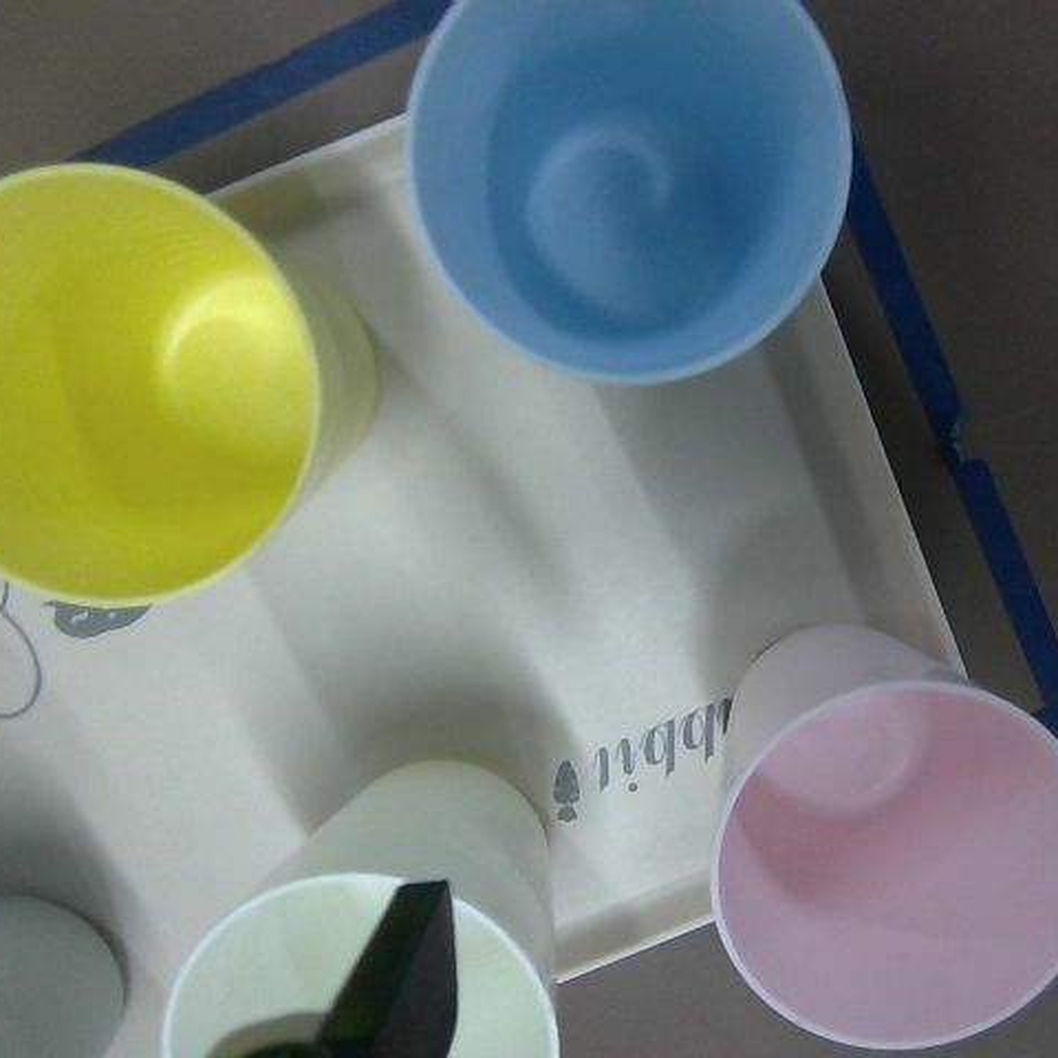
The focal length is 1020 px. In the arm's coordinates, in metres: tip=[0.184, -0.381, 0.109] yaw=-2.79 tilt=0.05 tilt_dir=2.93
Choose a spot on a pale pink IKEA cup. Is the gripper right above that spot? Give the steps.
Pale pink IKEA cup: pixel (907, 843)
Going straight down, the gripper lands at: (736, 795)
Gap right in the picture ≈ 0.049 m
Gap up in the picture ≈ -0.038 m
Picture right, in the arm's axes = (cos(yaw), sin(yaw)) = (cos(-2.79), sin(-2.79)) = (-0.939, -0.344)
Picture up, in the arm's axes = (-sin(yaw), cos(yaw)) = (0.344, -0.939)
Move = gap right × picture right + gap up × picture up = 0.049 × (-0.939, -0.344) + (-0.038) × (0.344, -0.939) = (-0.059, 0.019) m
Target = tip + move = (0.184, -0.381) + (-0.059, 0.019) = (0.125, -0.362) m
Length of the move = √((-0.059)² + 0.019²) = 0.062 m
Lined up (within 0.02 m)? 0.062 ≥ 0.02, so no
